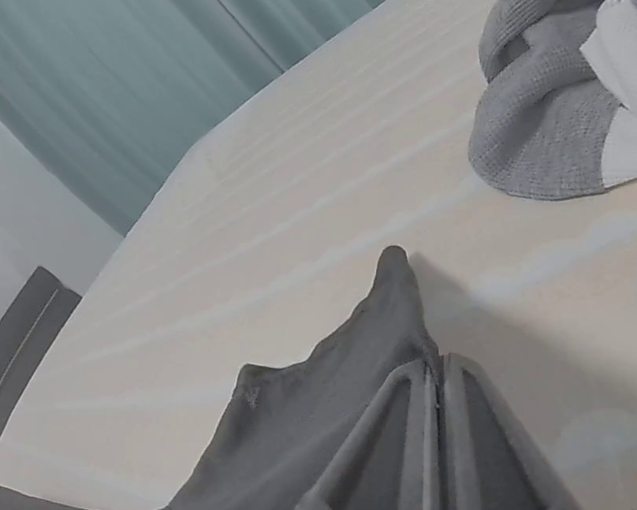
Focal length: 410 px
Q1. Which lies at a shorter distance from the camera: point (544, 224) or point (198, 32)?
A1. point (544, 224)

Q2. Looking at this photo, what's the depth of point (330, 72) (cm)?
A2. around 71.1 centimeters

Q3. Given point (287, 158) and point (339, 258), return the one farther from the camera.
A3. point (287, 158)

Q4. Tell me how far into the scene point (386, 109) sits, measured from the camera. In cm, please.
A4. around 39.3 centimeters

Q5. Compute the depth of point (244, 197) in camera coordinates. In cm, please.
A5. around 54.4 centimeters

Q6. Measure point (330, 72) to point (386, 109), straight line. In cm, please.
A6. around 37.3 centimeters

